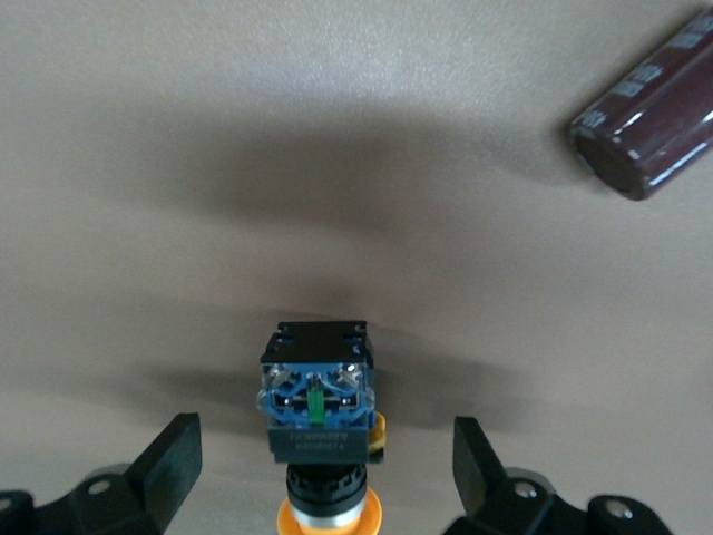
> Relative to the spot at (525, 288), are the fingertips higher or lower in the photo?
Lower
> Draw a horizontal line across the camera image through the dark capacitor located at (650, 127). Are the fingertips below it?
Yes
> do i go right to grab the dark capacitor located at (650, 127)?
Yes
